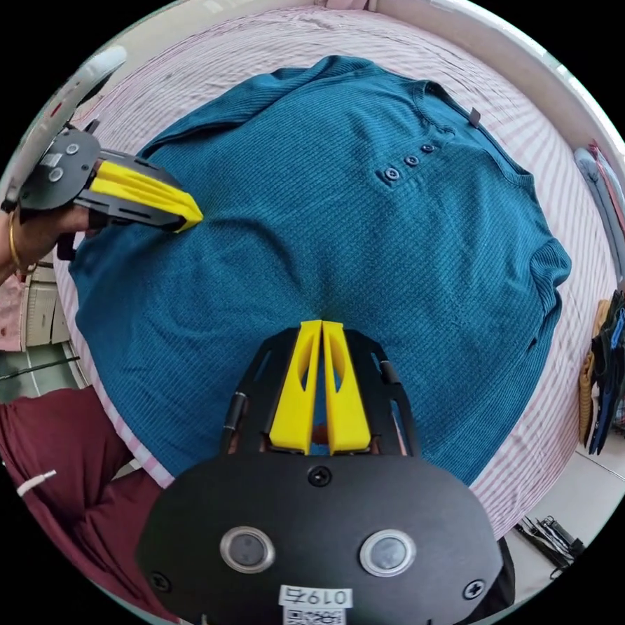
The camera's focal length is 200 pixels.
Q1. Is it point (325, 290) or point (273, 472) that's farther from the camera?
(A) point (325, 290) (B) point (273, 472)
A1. (A)

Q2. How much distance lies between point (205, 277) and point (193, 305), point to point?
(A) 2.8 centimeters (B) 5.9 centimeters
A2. (A)

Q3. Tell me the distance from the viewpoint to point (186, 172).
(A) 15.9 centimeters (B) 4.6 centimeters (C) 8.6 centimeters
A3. (A)

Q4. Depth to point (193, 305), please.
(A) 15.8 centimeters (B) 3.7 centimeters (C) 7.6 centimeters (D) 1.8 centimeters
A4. (A)

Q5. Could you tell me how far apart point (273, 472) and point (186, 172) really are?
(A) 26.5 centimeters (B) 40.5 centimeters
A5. (A)

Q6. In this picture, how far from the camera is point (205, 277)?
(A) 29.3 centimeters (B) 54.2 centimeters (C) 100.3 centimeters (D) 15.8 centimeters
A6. (D)

